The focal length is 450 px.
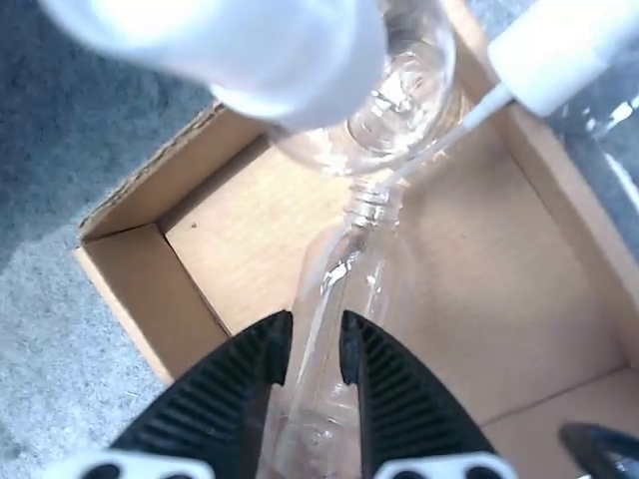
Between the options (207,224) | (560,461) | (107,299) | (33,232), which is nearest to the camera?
(560,461)

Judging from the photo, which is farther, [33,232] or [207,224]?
[33,232]

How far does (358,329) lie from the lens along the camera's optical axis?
118mm

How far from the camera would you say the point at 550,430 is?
159mm

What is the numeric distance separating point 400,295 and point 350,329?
63mm

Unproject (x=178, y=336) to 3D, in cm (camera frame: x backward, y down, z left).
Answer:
(-18.0, 3.9, 6.1)

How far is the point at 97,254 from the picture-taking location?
169 mm

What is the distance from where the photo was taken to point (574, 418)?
0.516 feet

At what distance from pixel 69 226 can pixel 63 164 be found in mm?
29

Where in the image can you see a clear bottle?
(348, 268)

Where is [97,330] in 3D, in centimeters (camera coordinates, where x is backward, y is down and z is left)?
(-22.8, 4.6, 11.8)

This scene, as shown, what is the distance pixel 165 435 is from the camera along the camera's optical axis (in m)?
0.081

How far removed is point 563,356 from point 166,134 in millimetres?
180

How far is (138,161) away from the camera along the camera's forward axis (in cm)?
19.7

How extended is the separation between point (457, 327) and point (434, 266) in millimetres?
26

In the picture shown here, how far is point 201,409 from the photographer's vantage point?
0.088m

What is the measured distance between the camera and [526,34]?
101 millimetres

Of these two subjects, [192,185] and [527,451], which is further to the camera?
[192,185]
